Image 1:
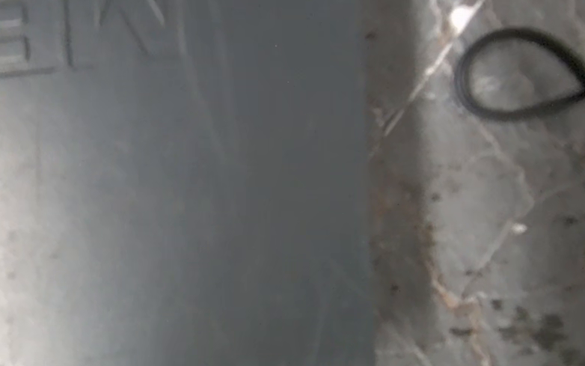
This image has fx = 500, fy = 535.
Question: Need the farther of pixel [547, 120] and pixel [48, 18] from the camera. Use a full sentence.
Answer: Between pixel [547, 120] and pixel [48, 18], the greater distance from the camera belongs to pixel [547, 120].

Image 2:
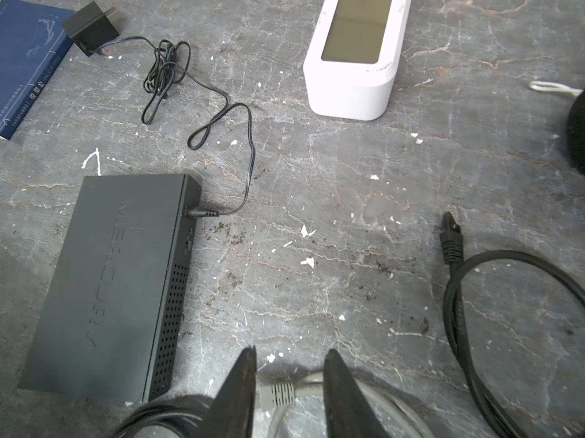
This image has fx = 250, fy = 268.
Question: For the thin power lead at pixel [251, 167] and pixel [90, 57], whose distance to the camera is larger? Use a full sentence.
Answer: Of the thin power lead at pixel [251, 167] and pixel [90, 57], the camera is farther from pixel [90, 57].

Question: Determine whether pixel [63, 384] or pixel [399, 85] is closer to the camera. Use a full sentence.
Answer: When pixel [63, 384] and pixel [399, 85] are compared by distance to the camera, the closer is pixel [63, 384].

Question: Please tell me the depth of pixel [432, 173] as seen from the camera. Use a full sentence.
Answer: The scene depth at pixel [432, 173] is 20.9 centimetres.

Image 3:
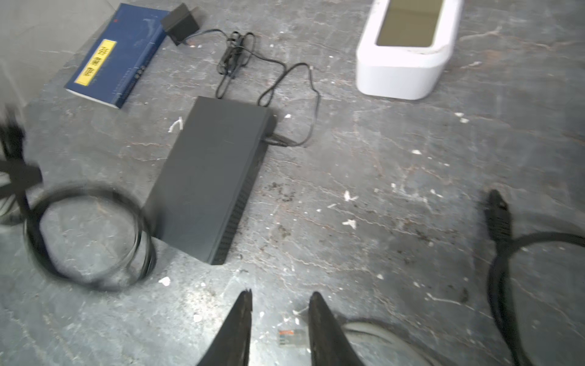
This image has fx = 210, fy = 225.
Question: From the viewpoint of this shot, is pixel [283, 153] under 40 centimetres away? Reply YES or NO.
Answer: YES

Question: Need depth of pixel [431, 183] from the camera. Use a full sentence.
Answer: From the viewpoint of this photo, pixel [431, 183] is 18.3 centimetres away.

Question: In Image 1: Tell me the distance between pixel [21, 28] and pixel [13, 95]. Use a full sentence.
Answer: Going straight from pixel [21, 28] to pixel [13, 95] covers 1.0 centimetres.

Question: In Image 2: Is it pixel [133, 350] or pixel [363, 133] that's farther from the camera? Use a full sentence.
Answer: Checking pixel [133, 350] against pixel [363, 133], the farther from the camera turns out to be pixel [363, 133].

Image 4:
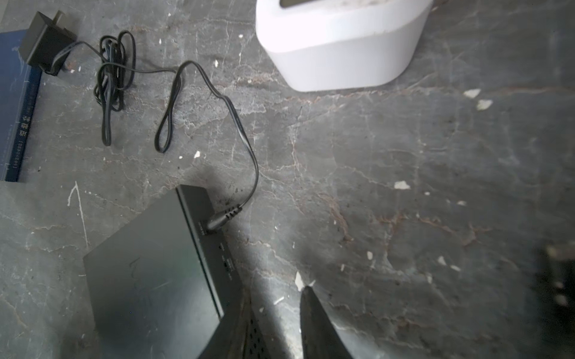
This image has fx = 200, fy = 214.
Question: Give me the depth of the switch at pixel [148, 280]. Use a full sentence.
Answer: The picture puts the switch at pixel [148, 280] at a depth of 12.6 centimetres.

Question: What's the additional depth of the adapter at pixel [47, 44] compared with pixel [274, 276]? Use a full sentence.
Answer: The additional distance from the camera to the adapter at pixel [47, 44], beyond pixel [274, 276], is 9.9 centimetres.

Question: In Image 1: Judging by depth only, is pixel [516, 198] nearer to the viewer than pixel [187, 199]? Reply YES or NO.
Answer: NO

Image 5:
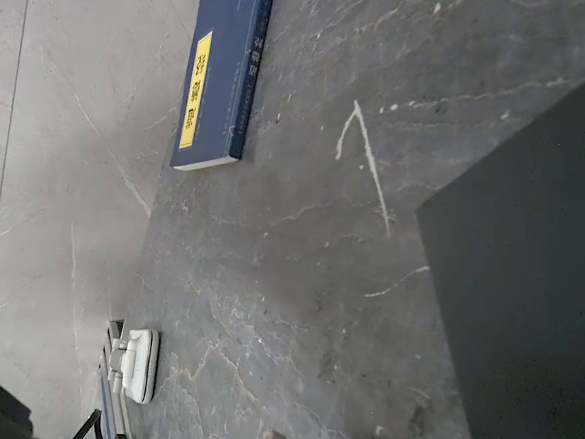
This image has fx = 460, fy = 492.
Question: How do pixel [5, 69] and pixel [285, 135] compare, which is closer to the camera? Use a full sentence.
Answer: In the comparison between pixel [5, 69] and pixel [285, 135], the closer to the camera is pixel [285, 135].

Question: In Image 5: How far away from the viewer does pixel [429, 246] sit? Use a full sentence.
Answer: Seen from the camera, pixel [429, 246] lies at a depth of 13.4 centimetres.

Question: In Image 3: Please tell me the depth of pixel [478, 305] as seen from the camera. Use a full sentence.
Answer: Along the camera's viewing axis, pixel [478, 305] is 15.0 centimetres out.

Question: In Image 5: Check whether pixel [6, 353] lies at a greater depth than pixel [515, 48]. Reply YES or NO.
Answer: YES

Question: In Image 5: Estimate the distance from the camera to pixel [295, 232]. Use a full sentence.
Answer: The distance from the camera to pixel [295, 232] comes out to 24.5 centimetres.

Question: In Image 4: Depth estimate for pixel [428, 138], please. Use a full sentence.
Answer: The distance from the camera to pixel [428, 138] is 10.4 centimetres.

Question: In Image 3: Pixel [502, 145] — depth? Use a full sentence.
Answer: The distance from the camera to pixel [502, 145] comes out to 17.9 centimetres.

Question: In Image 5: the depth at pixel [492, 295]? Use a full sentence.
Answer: The camera is separated from pixel [492, 295] by 11.4 centimetres.

